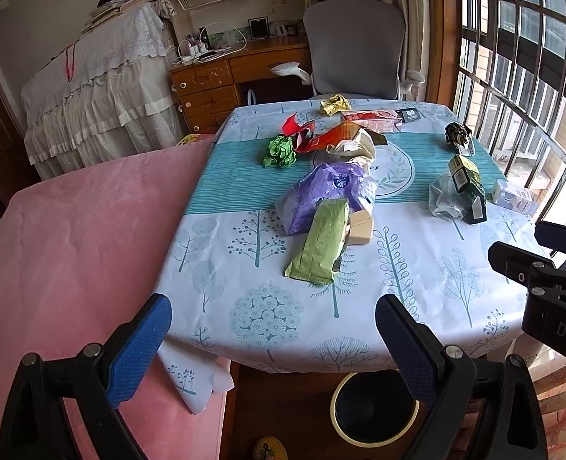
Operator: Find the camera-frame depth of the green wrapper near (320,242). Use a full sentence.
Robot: The green wrapper near (320,242) has a depth from the camera of 333 millimetres.
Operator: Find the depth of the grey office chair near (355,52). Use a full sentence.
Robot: The grey office chair near (355,52) has a depth from the camera of 966 millimetres.
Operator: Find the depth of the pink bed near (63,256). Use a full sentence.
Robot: The pink bed near (63,256) has a depth from the camera of 607 millimetres.
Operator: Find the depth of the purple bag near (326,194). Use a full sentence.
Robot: The purple bag near (326,194) has a depth from the camera of 355 millimetres.
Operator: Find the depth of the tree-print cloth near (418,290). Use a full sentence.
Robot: The tree-print cloth near (418,290) has a depth from the camera of 297 millimetres.
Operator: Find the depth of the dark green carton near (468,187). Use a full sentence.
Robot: The dark green carton near (468,187) has a depth from the camera of 305 millimetres.
